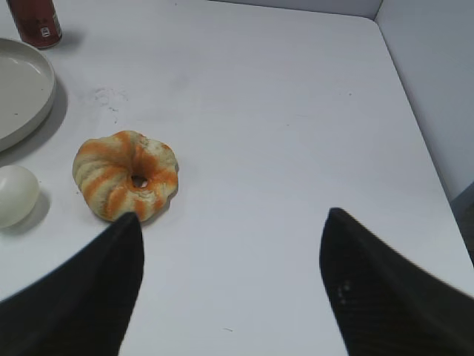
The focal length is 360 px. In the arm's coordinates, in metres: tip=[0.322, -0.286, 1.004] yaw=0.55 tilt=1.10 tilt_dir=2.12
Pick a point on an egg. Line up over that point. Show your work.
Egg: pixel (16, 196)
Where the gripper would land: below the image
Error right in the image: about -0.200 m
Error up in the image: about 0.138 m
Image right, in the arm's axes = (cos(yaw), sin(yaw)) = (cos(0.55), sin(0.55)) = (0.853, 0.523)
Image up, in the arm's axes = (-sin(yaw), cos(yaw)) = (-0.523, 0.853)
Move = error right * image right + error up * image up = -0.200 * (0.853, 0.523) + 0.138 * (-0.523, 0.853) = (-0.243, 0.013) m
Goal = tip + move = (0.322, -0.286) + (-0.243, 0.013) = (0.079, -0.273) m
Length of the move = sqrt((-0.243)^2 + 0.013^2) = 0.243 m
Already lined up (within 0.02 m)? 0.243 >= 0.02, so no
